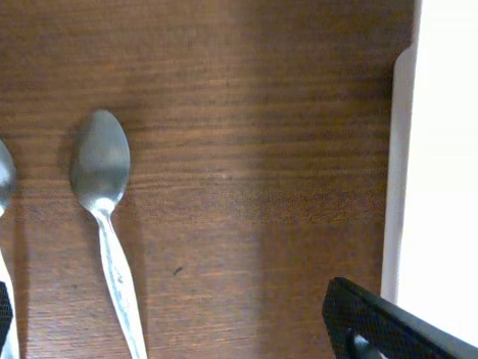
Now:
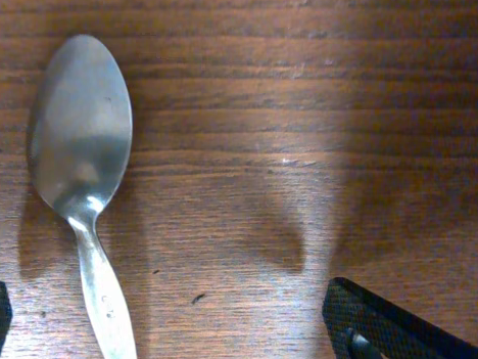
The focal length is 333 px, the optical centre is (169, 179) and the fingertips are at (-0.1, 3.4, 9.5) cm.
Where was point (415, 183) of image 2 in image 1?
[307, 187]
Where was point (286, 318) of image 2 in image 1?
[238, 284]
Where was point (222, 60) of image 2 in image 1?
[180, 120]
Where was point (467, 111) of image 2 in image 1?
[331, 141]
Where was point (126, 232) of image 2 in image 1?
[128, 226]
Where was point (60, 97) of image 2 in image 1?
[89, 145]
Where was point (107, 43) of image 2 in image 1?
[115, 113]
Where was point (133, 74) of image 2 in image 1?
[130, 129]
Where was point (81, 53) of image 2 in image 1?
[100, 121]
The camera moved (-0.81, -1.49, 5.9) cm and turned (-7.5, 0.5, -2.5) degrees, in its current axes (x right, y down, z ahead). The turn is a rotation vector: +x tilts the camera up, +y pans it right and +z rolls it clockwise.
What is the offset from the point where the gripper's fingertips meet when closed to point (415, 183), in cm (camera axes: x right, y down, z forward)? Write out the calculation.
Same point in image 1: (307, 187)
Lens distortion: small
Without the rotation = (307, 187) rotated by (7.5, -0.5, 2.5) degrees = (305, 149)
Shift in x = 305 - 415 = -110 px
Pixels from centre = 305 - 169 = 136 px
Depth = (focal length × move right - pixels from centre × move ahead) / shift = (333 × (-0.81) - 136 × 5.9) / (-110) = (-269.73 - 802.4) / (-110) = -1072.13 / (-110) = 9.7 cm
Right of the camera = (x - centre x) × depth / focal length = (415 - 169) × 9.7 / 333 = 7.2 cm
Down from the camera = (y - centre y) × depth / focal length = (183 - 179) × 9.7 / 333 = 0.1 cm
Offset = (right, down, depth) - fingertips = (7.2, 0.1, 9.7) - (-0.1, 3.4, 9.5) = (7.3, -3.3, 0.2) cm
Between the fingers? no
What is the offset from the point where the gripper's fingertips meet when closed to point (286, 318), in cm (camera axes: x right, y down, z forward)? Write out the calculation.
Same point in image 1: (238, 284)
Lens distortion: small
Without the rotation = (238, 284) rotated by (7.5, -0.5, 2.5) degrees = (229, 240)
Shift in y = 240 - 318 = -78 px
Pixels from centre = 240 - 179 = 61 px
Depth = (focal length × move down - pixels from centre × move ahead) / shift = (333 × (-1.49) - 61 × 5.9) / (-78) = (-496.17 - 359.9) / (-78) = -856.07 / (-78) = 11.0 cm
Right of the camera = (x - centre x) × depth / focal length = (286 - 169) × 11.0 / 333 = 3.9 cm
Down from the camera = (y - centre y) × depth / focal length = (318 - 179) × 11.0 / 333 = 4.6 cm
Offset = (right, down, depth) - fingertips = (3.9, 4.6, 11.0) - (-0.1, 3.4, 9.5) = (4.0, 1.2, 1.5) cm
Between the fingers? maybe
